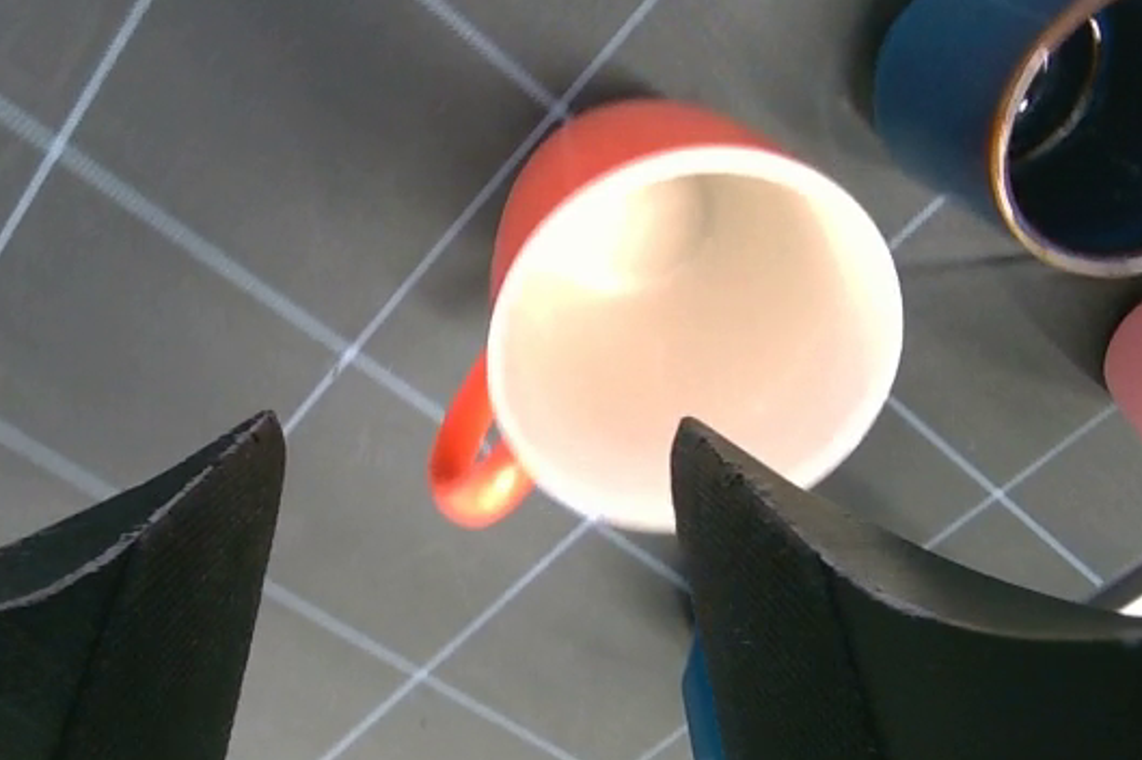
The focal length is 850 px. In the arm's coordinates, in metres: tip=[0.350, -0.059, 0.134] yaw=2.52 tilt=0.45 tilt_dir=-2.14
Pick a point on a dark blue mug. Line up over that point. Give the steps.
Dark blue mug: pixel (1028, 72)
Spot straight below the gripper: (479, 385)
Offset right in the picture ≈ 0.107 m
Offset up in the picture ≈ 0.060 m
Picture right, in the arm's axes = (cos(yaw), sin(yaw)) = (cos(2.52), sin(2.52)) = (-0.813, 0.582)
Picture up, in the arm's axes = (-sin(yaw), cos(yaw)) = (-0.582, -0.813)
Move = offset right * picture right + offset up * picture up = 0.107 * (-0.813, 0.582) + 0.060 * (-0.582, -0.813) = (-0.122, 0.013) m
Goal = tip + move = (0.350, -0.059) + (-0.122, 0.013) = (0.228, -0.046) m
Distance to move = sqrt((-0.122)^2 + 0.013^2) = 0.123 m
Already lined up (within 0.02 m)? 0.123 >= 0.02, so no
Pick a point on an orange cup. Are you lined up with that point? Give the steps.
Orange cup: pixel (687, 270)
Spot straight below the gripper: (479, 385)
Offset right in the picture ≈ 0.060 m
Offset up in the picture ≈ -0.009 m (measured in the arm's xy plane; from this camera angle, the point appears above the landing spot)
Picture right, in the arm's axes = (cos(yaw), sin(yaw)) = (cos(2.52), sin(2.52)) = (-0.813, 0.582)
Picture up, in the arm's axes = (-sin(yaw), cos(yaw)) = (-0.582, -0.813)
Move = offset right * picture right + offset up * picture up = 0.060 * (-0.813, 0.582) + (-0.009) * (-0.582, -0.813) = (-0.044, 0.042) m
Goal = tip + move = (0.350, -0.059) + (-0.044, 0.042) = (0.306, -0.017) m
Distance to move = sqrt((-0.044)^2 + 0.042^2) = 0.061 m
Lined up (within 0.02 m)? 0.061 >= 0.02, so no
